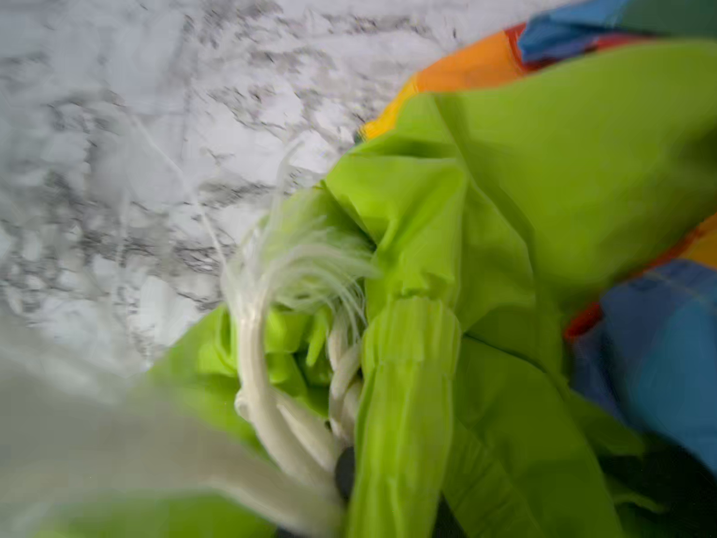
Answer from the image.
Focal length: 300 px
What depth does the camera see the spot at (71, 302) at?
(a) 79 millimetres
(b) 264 millimetres
(c) 118 millimetres
(d) 177 millimetres
(b) 264 millimetres
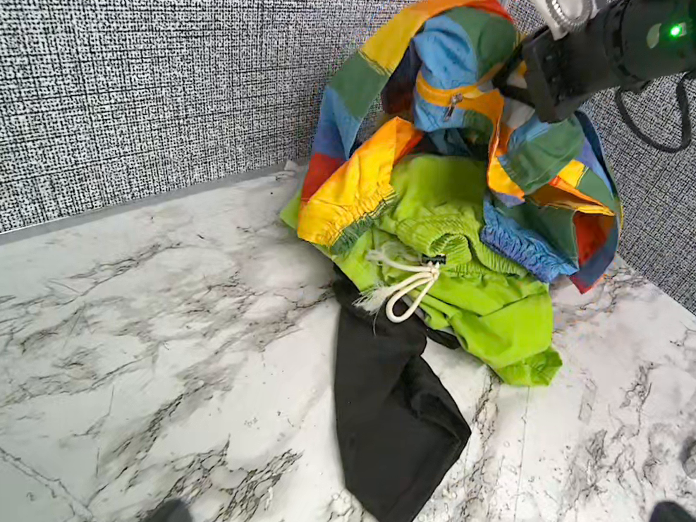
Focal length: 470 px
What depth does the camera see the spot at (1, 30) at?
(a) 222 millimetres
(b) 430 millimetres
(b) 430 millimetres
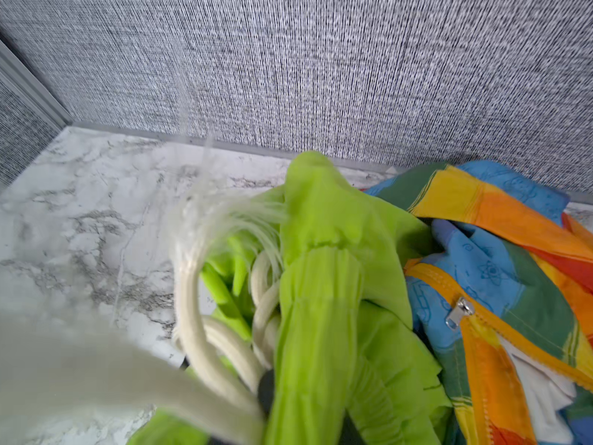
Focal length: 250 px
What depth does the camera see the spot at (497, 284) at?
(a) 112 millimetres
(b) 213 millimetres
(b) 213 millimetres
